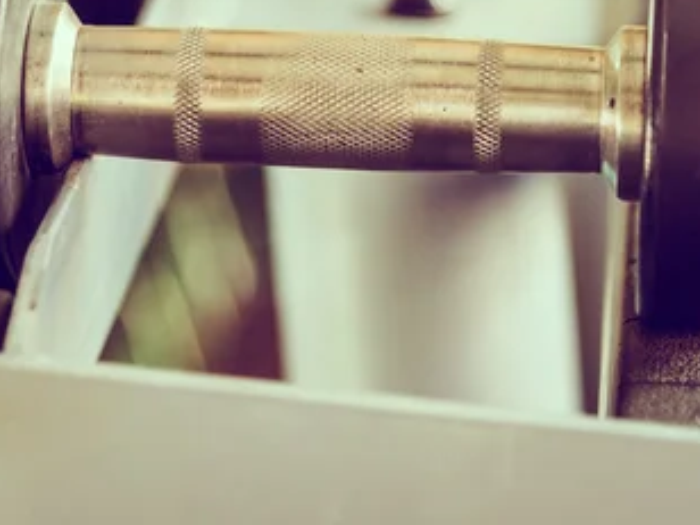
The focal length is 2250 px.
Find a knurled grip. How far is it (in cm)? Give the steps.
Location: (337, 101)
Opposite edges: (73, 92), (601, 110)
Apparent span = √((601 - 73)² + (110 - 92)²) = 528 px
Actual span ≈ 13.1 cm
Depth = focal length × actual span / apparent span = 2250 × 13.1 / 528 = 55.8 cm
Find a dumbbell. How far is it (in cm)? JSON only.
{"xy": [330, 96], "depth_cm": 55.4}
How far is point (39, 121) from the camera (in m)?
0.55
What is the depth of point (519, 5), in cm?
75.0
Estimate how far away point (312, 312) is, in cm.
76.3
